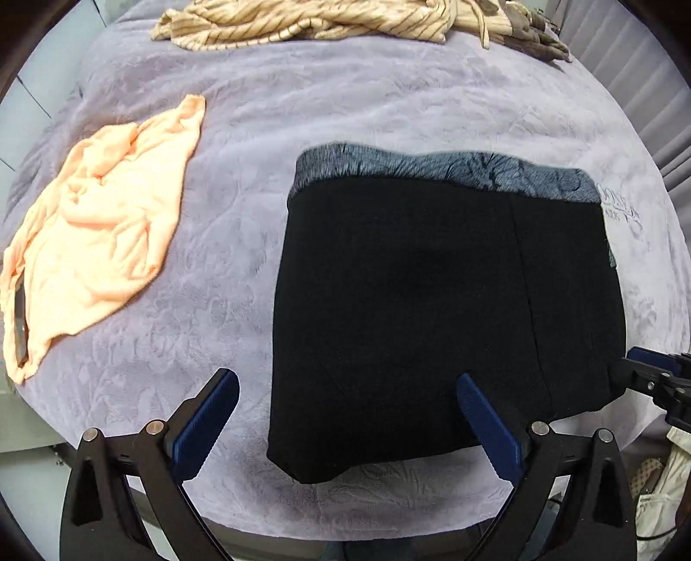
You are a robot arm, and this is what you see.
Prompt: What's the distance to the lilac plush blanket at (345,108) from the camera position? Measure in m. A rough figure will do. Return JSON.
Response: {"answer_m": 0.24}

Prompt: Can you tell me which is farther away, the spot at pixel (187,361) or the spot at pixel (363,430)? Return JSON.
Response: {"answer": "spot at pixel (187,361)"}

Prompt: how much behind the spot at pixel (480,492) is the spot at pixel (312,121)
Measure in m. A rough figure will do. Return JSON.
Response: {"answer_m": 0.09}

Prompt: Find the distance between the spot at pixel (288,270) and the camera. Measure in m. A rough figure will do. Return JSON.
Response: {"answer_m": 0.14}

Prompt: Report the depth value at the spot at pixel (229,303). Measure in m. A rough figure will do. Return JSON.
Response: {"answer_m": 0.19}

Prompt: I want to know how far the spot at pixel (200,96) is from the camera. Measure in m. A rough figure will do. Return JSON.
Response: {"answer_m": 0.23}

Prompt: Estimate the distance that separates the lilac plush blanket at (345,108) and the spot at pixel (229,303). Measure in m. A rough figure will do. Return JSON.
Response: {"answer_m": 0.23}

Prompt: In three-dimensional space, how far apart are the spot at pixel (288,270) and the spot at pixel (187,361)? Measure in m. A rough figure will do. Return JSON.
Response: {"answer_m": 0.12}

